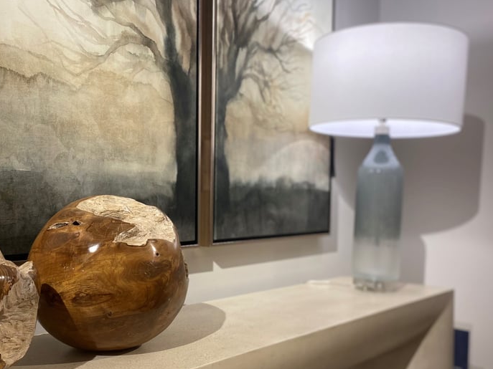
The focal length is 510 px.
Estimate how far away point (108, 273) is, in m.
0.725
